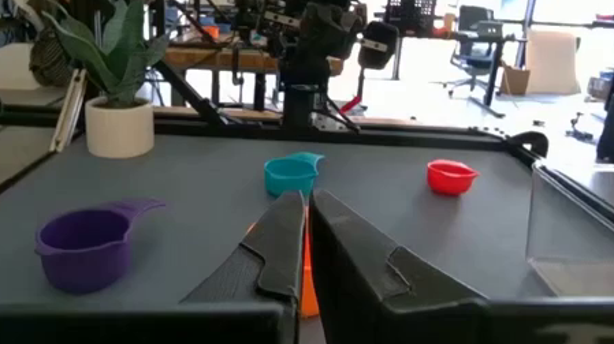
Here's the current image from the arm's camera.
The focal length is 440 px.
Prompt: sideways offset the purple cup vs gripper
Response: 15.7 centimeters left.

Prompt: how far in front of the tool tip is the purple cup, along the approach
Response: About 19.6 centimeters.

